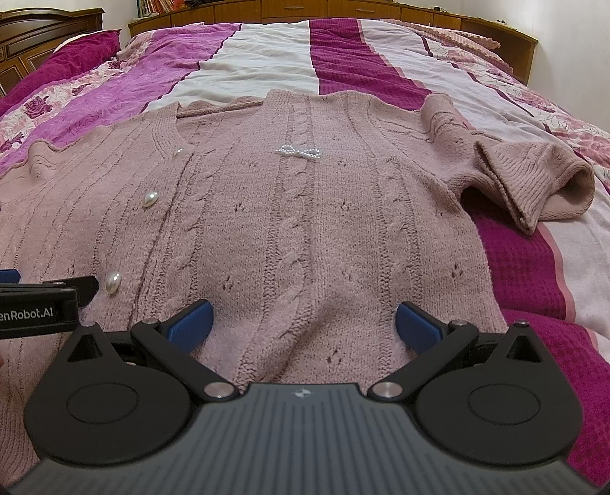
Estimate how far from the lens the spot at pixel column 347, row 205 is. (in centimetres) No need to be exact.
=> About 18 cm
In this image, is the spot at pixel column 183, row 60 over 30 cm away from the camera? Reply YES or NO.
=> YES
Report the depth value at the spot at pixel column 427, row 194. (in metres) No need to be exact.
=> About 0.19 m
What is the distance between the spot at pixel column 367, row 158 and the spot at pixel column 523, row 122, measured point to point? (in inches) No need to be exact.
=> About 14 in
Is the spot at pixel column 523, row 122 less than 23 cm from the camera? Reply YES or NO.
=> NO
